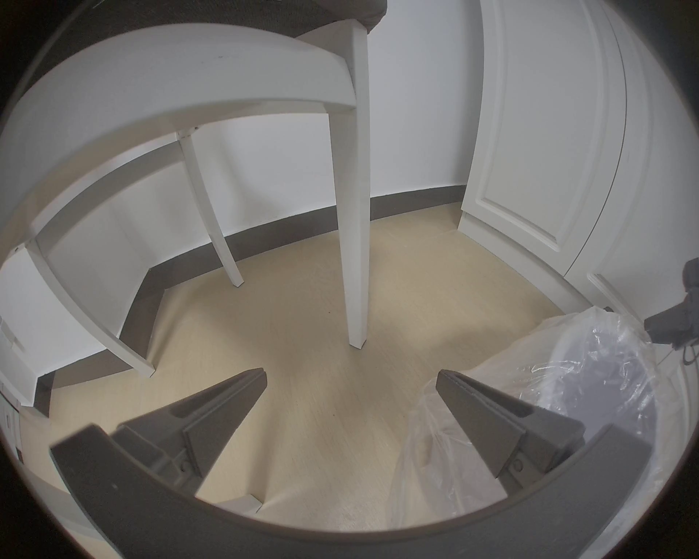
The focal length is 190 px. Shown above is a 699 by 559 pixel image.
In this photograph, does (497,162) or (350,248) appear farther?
(497,162)

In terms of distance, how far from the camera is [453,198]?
827 millimetres

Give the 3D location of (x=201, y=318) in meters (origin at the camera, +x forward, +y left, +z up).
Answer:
(0.395, 0.377, -0.098)

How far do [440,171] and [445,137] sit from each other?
0.147 metres

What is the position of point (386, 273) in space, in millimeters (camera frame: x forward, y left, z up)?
(491, -95, 18)

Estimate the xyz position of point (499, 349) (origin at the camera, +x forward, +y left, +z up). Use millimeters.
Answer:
(314, -311, -144)

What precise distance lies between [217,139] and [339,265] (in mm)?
467

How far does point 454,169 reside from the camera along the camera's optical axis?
0.720m

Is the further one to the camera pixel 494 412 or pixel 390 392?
pixel 390 392

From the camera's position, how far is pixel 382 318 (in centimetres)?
39.2

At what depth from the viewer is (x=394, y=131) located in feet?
1.688

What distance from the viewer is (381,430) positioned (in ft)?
0.785

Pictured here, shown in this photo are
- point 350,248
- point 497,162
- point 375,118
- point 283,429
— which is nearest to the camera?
point 350,248

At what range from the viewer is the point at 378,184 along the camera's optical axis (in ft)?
2.044

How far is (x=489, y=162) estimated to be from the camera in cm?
42.1

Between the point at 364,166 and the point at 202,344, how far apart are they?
1.534ft

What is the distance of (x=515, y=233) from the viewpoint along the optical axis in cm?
43.2

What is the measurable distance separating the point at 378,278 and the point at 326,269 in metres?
0.145

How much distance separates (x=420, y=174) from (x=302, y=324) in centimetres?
70.2

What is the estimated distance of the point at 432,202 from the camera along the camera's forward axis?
786mm

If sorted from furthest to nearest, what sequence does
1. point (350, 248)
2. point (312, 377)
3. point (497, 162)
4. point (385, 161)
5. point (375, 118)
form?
point (385, 161)
point (375, 118)
point (497, 162)
point (312, 377)
point (350, 248)

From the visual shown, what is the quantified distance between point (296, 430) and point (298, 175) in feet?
1.964

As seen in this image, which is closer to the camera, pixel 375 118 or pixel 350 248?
pixel 350 248
